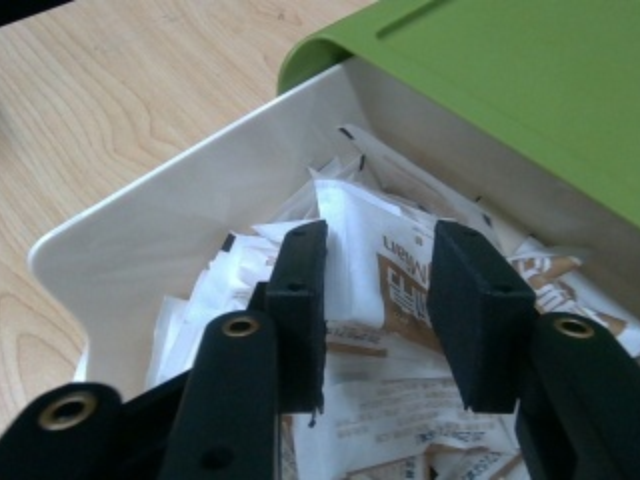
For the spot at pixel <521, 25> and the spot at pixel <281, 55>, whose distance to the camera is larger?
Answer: The spot at pixel <281, 55>.
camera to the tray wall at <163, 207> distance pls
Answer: 13.1 centimetres.
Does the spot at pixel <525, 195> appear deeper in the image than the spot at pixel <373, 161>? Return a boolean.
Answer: False
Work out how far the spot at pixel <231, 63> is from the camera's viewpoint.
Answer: 33.6 centimetres.
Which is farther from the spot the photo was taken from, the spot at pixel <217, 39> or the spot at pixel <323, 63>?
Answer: The spot at pixel <217, 39>.
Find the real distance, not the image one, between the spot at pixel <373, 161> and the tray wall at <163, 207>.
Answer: 8.6 centimetres.
